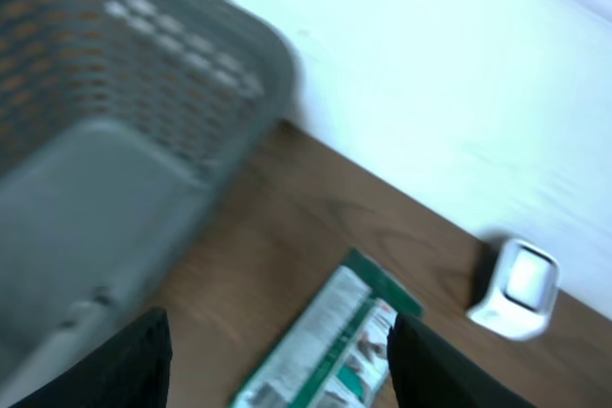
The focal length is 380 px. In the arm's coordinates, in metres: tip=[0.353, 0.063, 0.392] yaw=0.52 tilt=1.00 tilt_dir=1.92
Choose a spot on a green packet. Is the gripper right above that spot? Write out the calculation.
Green packet: pixel (321, 371)
Going straight down, the gripper lands at: (186, 395)
Error right in the picture ≈ 0.154 m
Error up in the picture ≈ 0.029 m
Picture right, in the arm's axes = (cos(yaw), sin(yaw)) = (cos(0.52), sin(0.52)) = (0.868, 0.497)
Picture up, in the arm's axes = (-sin(yaw), cos(yaw)) = (-0.497, 0.868)
Move = error right × picture right + error up × picture up = 0.154 × (0.868, 0.497) + 0.029 × (-0.497, 0.868) = (0.119, 0.102) m
Goal = tip + move = (0.353, 0.063) + (0.119, 0.102) = (0.472, 0.165) m
Distance to move = √(0.119² + 0.102²) = 0.157 m
Lined up (within 0.02 m)? 0.157 ≥ 0.02, so no
